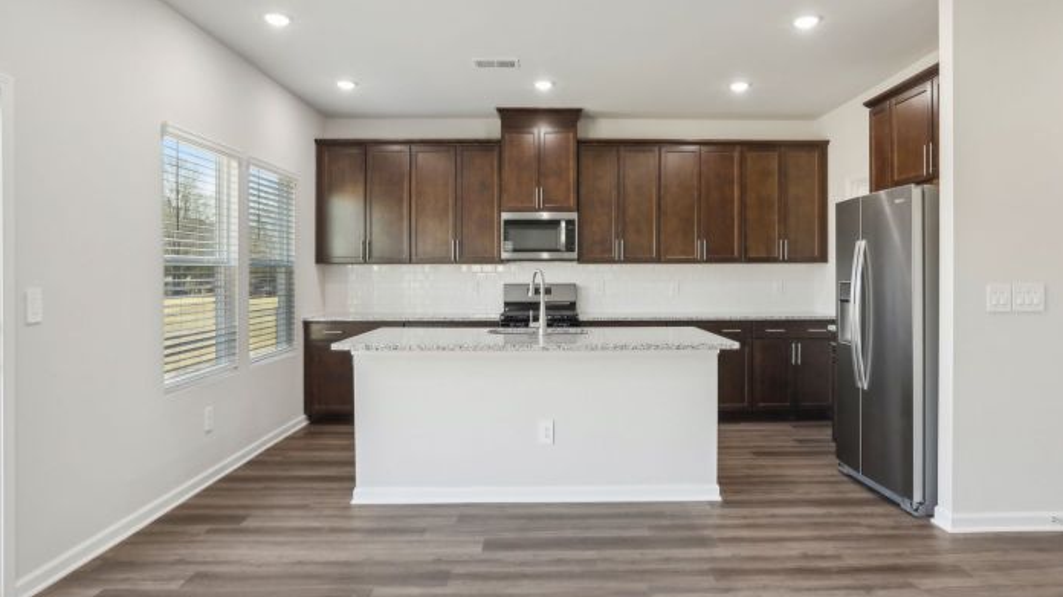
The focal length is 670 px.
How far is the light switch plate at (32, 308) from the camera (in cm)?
259.7
